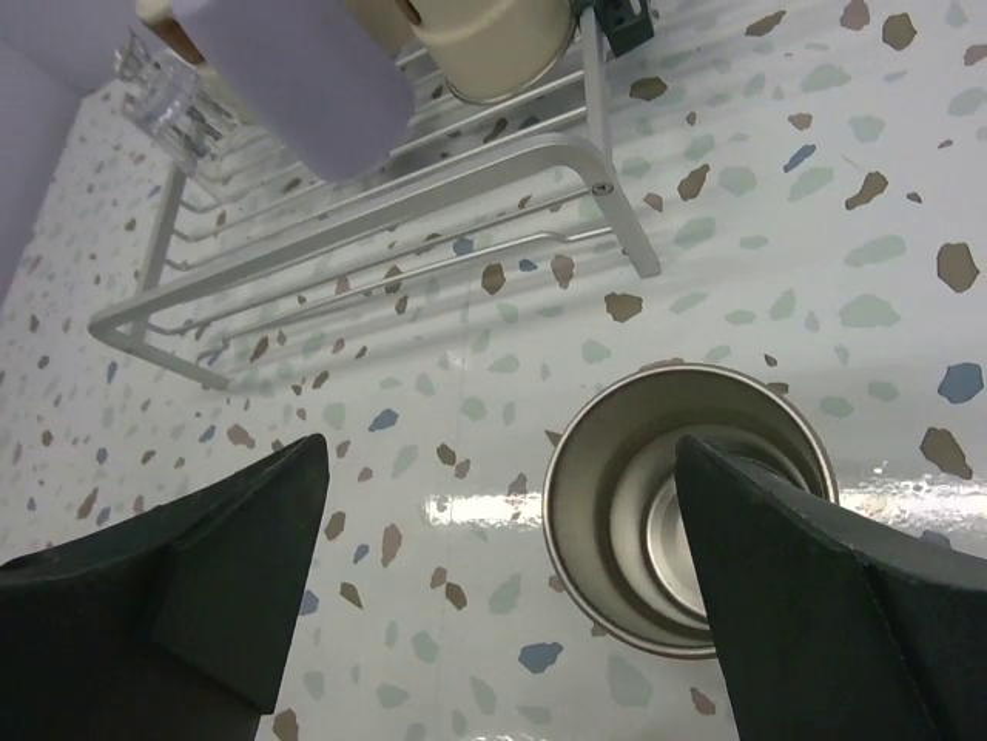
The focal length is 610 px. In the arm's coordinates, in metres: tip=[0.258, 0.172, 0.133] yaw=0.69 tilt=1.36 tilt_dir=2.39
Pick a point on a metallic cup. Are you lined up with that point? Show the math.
Metallic cup: pixel (629, 502)
Spot straight below the gripper: (579, 497)
Gap right in the picture ≈ 0.002 m
Gap up in the picture ≈ 0.007 m
Picture right, in the arm's axes = (cos(yaw), sin(yaw)) = (cos(0.69), sin(0.69)) = (0.771, 0.637)
Picture up, in the arm's axes = (-sin(yaw), cos(yaw)) = (-0.637, 0.771)
Move = gap right × picture right + gap up × picture up = 0.002 × (0.771, 0.637) + 0.007 × (-0.637, 0.771) = (-0.003, 0.007) m
New position = tip + move = (0.258, 0.172) + (-0.003, 0.007) = (0.255, 0.179) m
Length of the move = √((-0.003)² + 0.007²) = 0.008 m
Lined up (within 0.02 m)? 0.008 < 0.02, so yes
